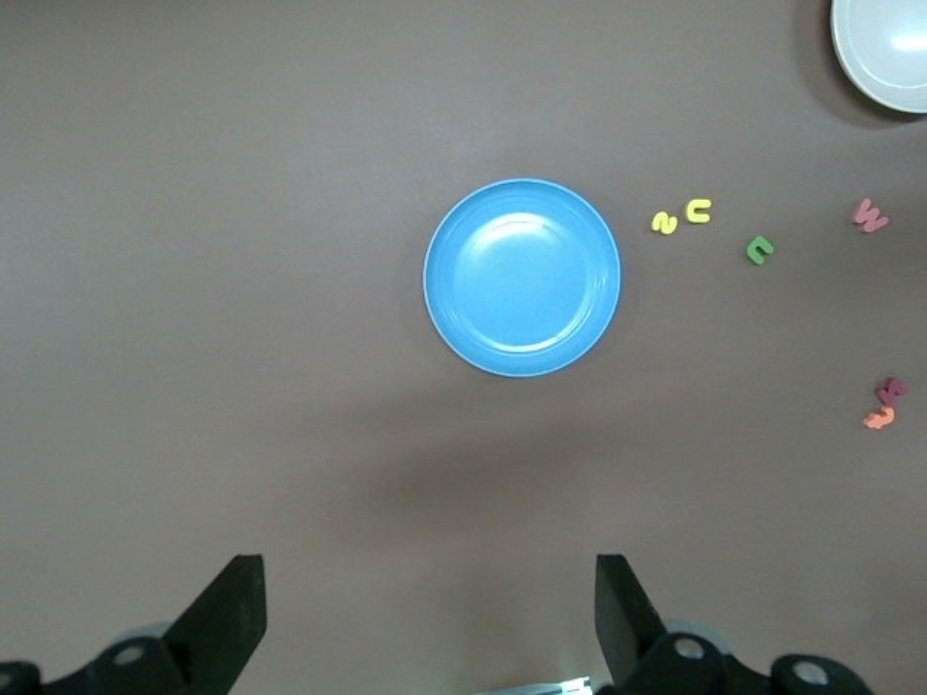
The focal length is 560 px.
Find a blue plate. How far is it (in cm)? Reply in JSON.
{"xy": [523, 264], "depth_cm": 57.9}
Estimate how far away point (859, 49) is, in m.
0.546
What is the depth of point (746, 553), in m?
0.646
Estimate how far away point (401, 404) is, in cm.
60.9
